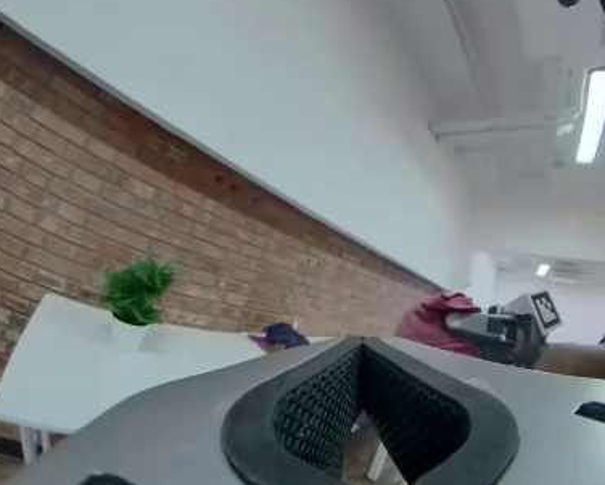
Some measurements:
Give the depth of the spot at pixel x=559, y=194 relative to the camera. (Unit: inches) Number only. 85.6
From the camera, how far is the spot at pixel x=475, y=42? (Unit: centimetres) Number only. 125.6
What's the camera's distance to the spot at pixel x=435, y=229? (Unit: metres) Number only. 2.362
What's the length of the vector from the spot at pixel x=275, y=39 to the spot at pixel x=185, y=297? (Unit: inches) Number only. 47.7
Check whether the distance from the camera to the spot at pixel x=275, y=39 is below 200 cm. Yes.
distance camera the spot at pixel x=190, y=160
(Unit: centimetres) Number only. 97.1
